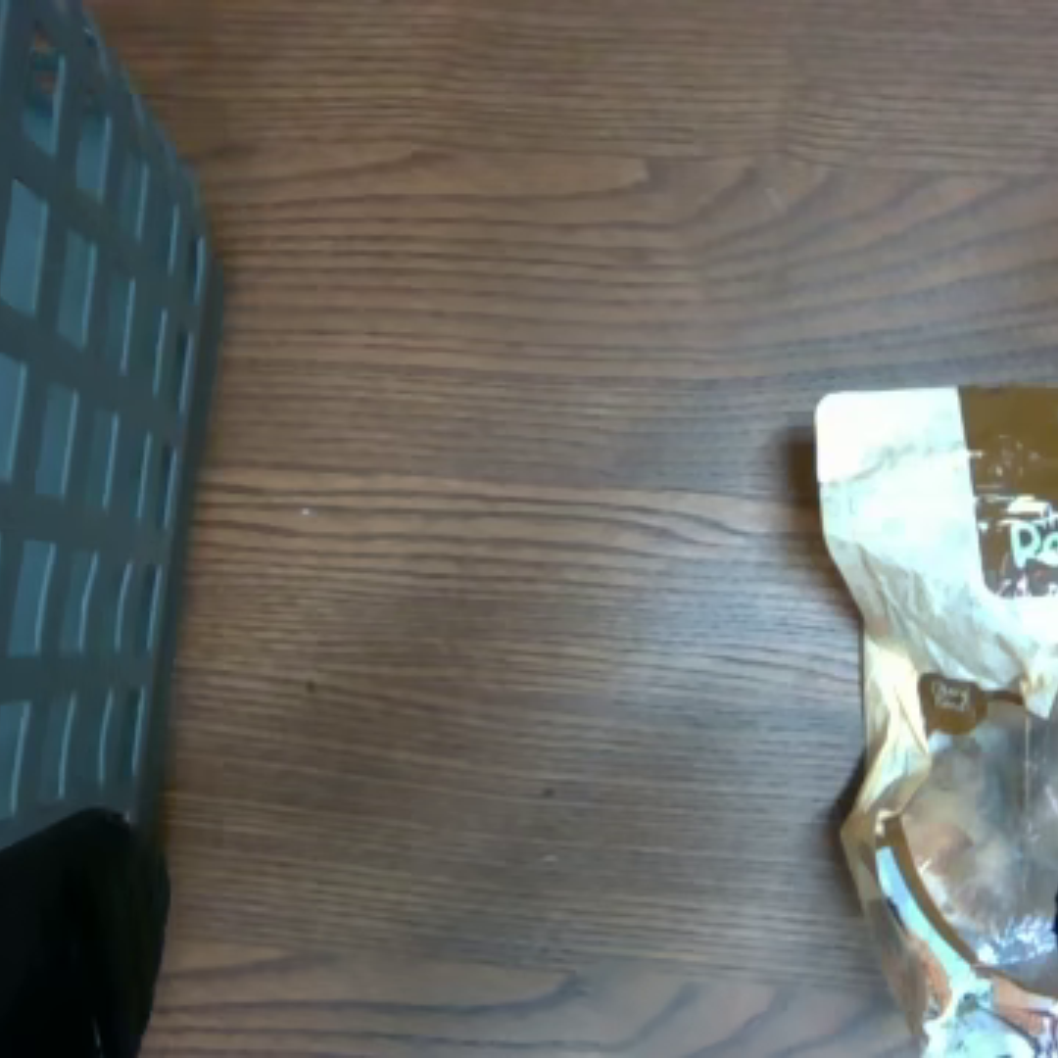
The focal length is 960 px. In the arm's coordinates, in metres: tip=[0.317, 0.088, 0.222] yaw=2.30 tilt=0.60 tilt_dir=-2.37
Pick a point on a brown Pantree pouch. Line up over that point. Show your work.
Brown Pantree pouch: pixel (1047, 515)
Where the gripper would land: (620, 731)
Error right in the picture: about 0.122 m
Error up in the picture: about 0.065 m
Picture right, in the arm's axes = (cos(yaw), sin(yaw)) = (cos(2.30), sin(2.30)) = (-0.666, 0.746)
Picture up, in the arm's axes = (-sin(yaw), cos(yaw)) = (-0.746, -0.666)
Move = error right * picture right + error up * picture up = 0.122 * (-0.666, 0.746) + 0.065 * (-0.746, -0.666) = (-0.130, 0.048) m
Target = tip + move = (0.317, 0.088) + (-0.130, 0.048) = (0.187, 0.136) m
Distance to move = sqrt((-0.130)^2 + 0.048^2) = 0.139 m
Already lined up (within 0.02 m)? 0.139 >= 0.02, so no
